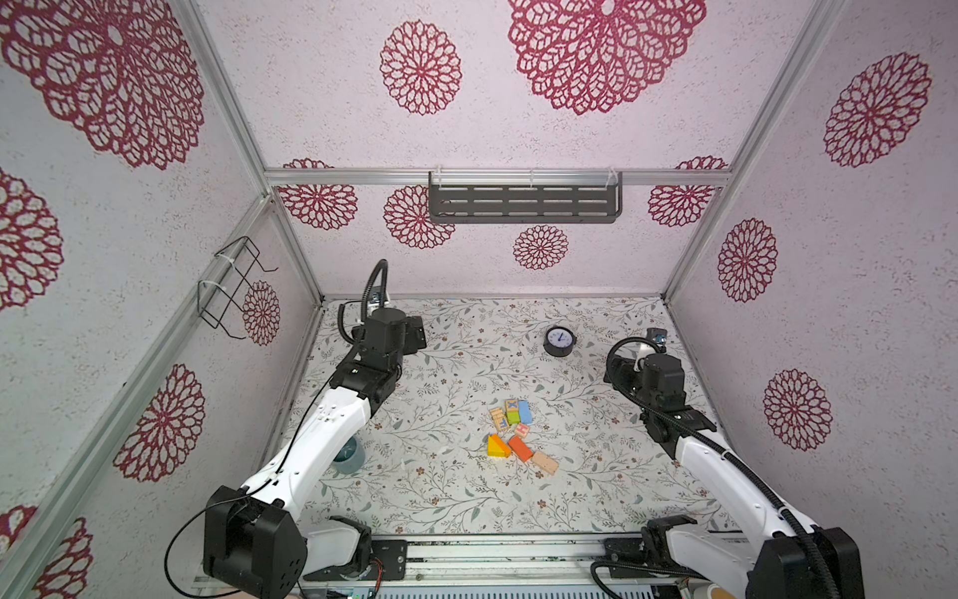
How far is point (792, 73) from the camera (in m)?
0.766
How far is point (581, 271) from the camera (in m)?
1.232
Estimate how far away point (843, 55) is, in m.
0.690
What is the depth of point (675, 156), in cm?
93.1
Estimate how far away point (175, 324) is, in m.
0.673
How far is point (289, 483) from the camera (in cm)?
42.9
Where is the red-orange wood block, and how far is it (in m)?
(517, 445), 0.914 m
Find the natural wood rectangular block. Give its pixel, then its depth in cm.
(541, 459), 88.6 cm
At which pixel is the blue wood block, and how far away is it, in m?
(526, 415), 0.955 m
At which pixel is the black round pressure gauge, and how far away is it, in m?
(559, 341), 1.086 m
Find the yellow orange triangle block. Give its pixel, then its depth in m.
(496, 448), 0.885 m
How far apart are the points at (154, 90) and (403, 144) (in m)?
0.462
